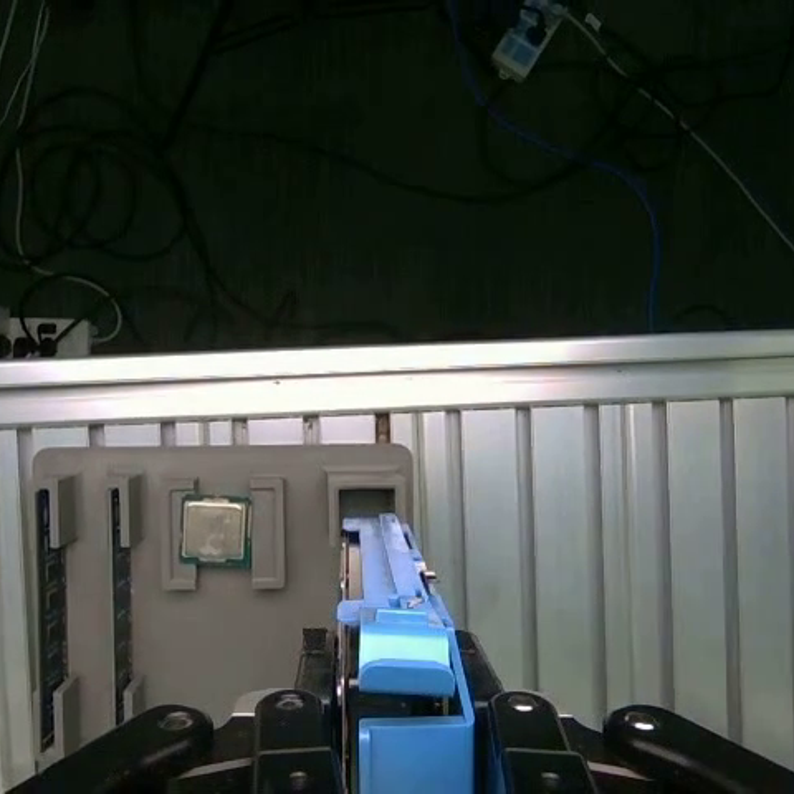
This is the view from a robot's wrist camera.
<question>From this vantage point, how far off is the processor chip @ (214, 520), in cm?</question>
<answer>34.6 cm</answer>
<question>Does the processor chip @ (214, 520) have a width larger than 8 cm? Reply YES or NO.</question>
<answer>NO</answer>
